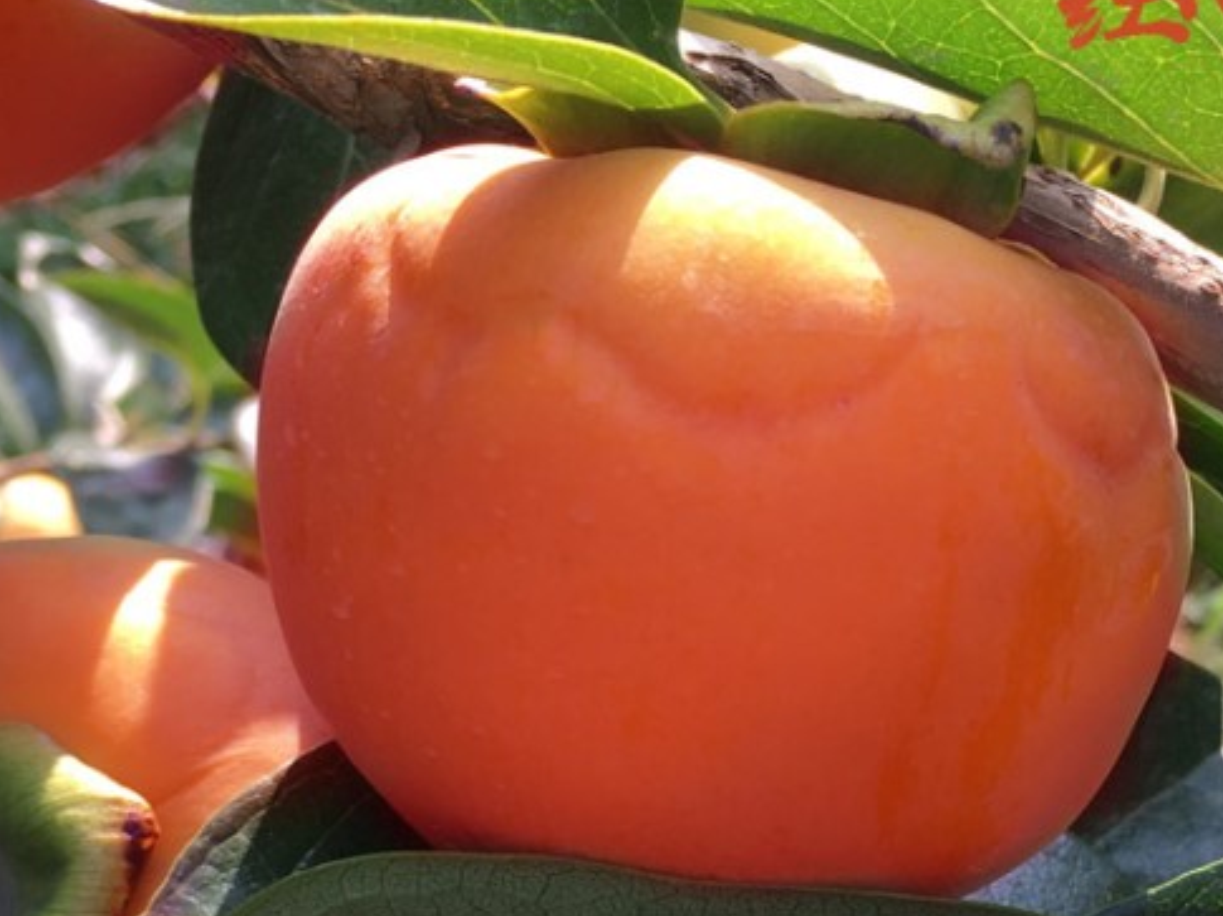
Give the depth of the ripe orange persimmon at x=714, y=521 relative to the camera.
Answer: 29.7 centimetres
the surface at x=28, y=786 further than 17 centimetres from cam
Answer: yes
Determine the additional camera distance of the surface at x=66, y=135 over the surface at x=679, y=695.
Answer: 9.8 centimetres
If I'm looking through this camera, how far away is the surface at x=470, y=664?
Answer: 30.4 centimetres
